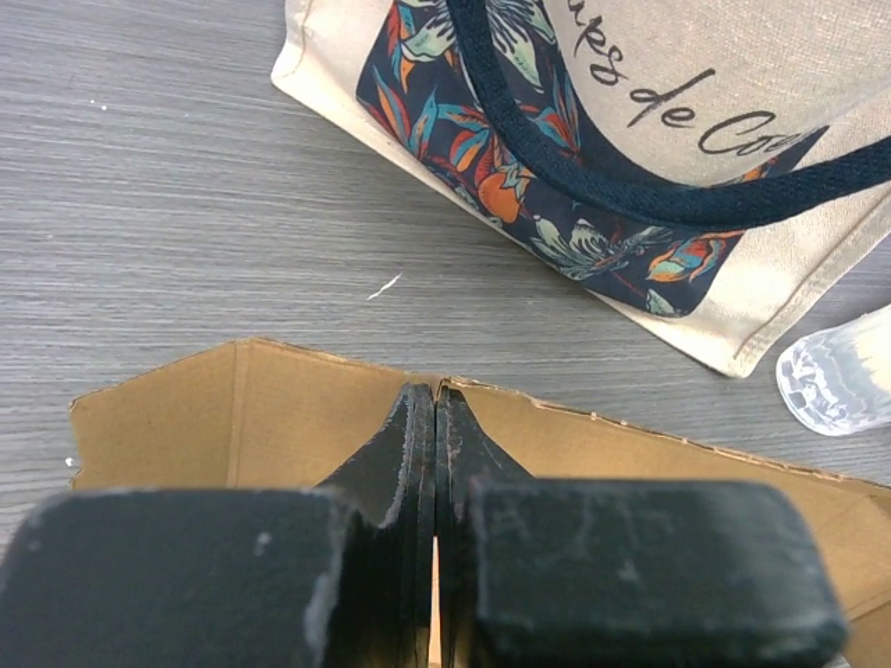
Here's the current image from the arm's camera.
<question>remaining TCP advance to the bottle in centimeters? No need to be exact.</question>
<answer>about 10 cm</answer>
<question>Does the box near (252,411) lie on the left-hand or right-hand side of the gripper?</question>
<answer>left</answer>
<question>The bottle sideways from the fingers: how far in centimeters? No need to be exact.</question>
<answer>right by 23 cm</answer>
